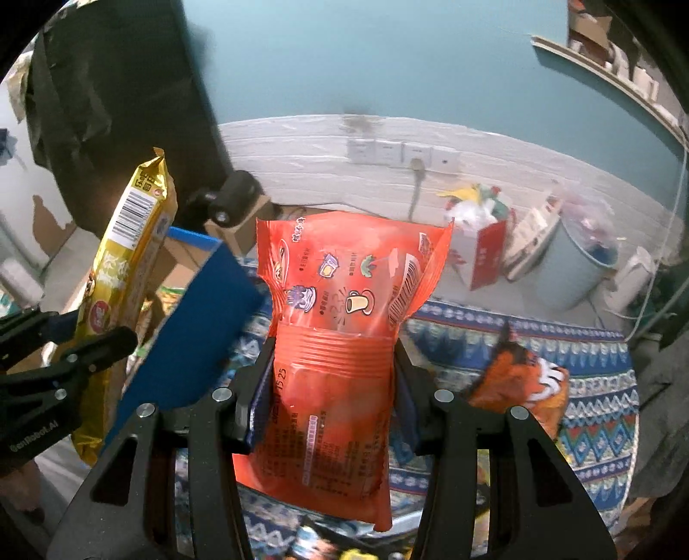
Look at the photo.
The straight-line distance between the orange packet at (520, 384) and point (393, 373) is 18 centimeters.
Between the red-orange snack bag at (339, 343) and the orange packet at (520, 384), the one that comes first in depth is the red-orange snack bag.
Point (434, 122) and point (368, 372) are 74 centimeters apart.
